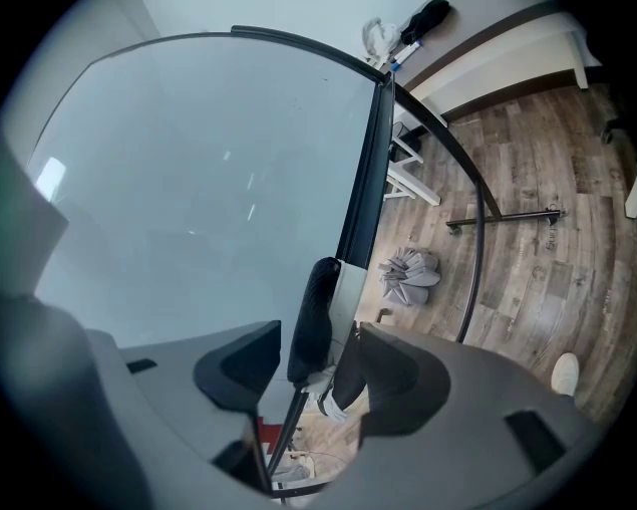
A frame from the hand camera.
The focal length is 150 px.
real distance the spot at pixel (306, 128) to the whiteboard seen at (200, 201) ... 5.8 inches.
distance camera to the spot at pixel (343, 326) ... 3.6 inches.
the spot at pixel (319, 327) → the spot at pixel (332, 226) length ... 4.3 inches.
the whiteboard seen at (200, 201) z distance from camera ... 4.9 inches.
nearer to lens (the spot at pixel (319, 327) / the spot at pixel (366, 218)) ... The spot at pixel (319, 327).
